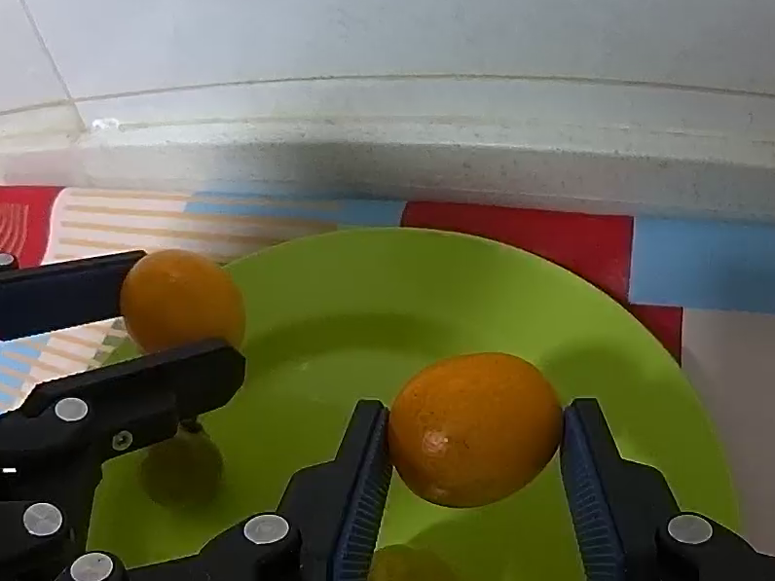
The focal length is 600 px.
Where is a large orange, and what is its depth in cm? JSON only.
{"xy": [475, 426], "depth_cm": 10.8}
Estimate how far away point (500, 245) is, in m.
0.203
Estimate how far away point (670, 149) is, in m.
0.195
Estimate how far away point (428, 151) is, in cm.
21.5
